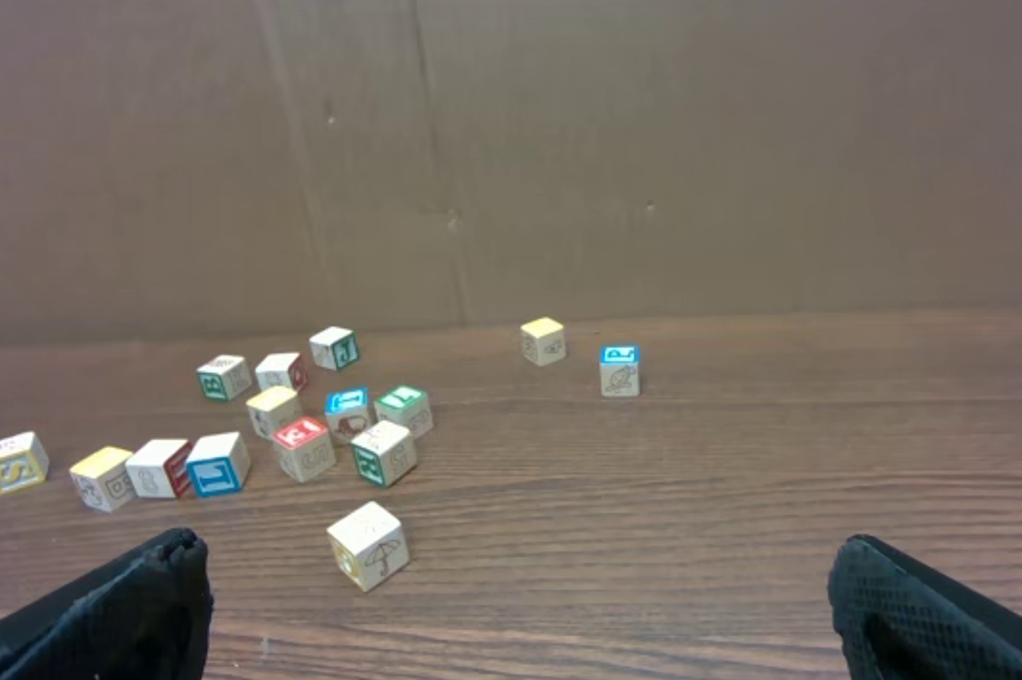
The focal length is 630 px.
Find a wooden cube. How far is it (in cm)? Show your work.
Location: (98, 473)
Opposite edges: (95, 454), (120, 503)
Span in pixels = sqrt((120 - 95)^2 + (503 - 454)^2) = 55 px
Physical span ≈ 3.9 cm
Depth = focal length * physical span / span in pixels = 630 * 3.9 / 55 = 44.7 cm
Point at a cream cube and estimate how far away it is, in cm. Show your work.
Location: (273, 406)
Opposite edges: (252, 423), (297, 397)
Span in pixels = sqrt((297 - 252)^2 + (423 - 397)^2) = 52 px
Physical span ≈ 4.0 cm
Depth = focal length * physical span / span in pixels = 630 * 4.0 / 52 = 48.5 cm
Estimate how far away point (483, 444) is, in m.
0.456
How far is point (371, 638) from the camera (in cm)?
31.1
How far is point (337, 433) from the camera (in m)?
0.467
